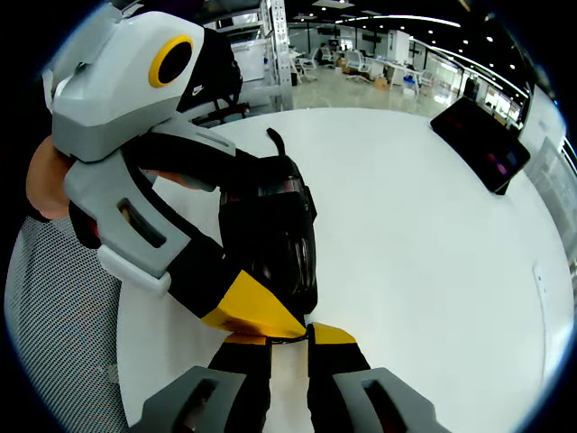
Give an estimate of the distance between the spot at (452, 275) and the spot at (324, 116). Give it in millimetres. 345 millimeters
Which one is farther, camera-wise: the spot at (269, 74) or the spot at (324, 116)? the spot at (269, 74)
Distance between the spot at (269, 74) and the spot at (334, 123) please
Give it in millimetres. 851 millimeters
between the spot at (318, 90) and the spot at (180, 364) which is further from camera the spot at (318, 90)
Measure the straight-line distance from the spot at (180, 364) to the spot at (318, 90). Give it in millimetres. 3325 millimeters
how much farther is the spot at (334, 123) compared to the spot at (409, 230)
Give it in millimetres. 140 millimeters
